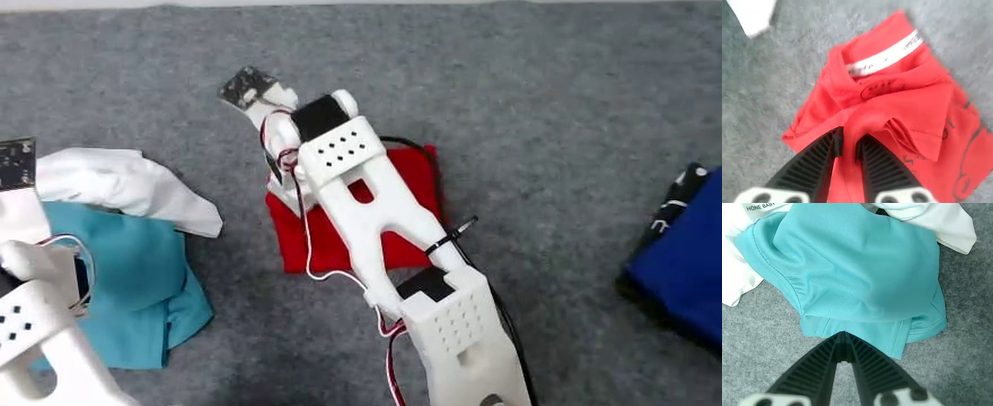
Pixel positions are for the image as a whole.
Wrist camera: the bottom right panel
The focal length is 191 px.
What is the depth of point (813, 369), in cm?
9.2
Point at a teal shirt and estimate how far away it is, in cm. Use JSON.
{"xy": [858, 271], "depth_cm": 15.6}
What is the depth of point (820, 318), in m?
0.21
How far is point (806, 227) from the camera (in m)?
0.15
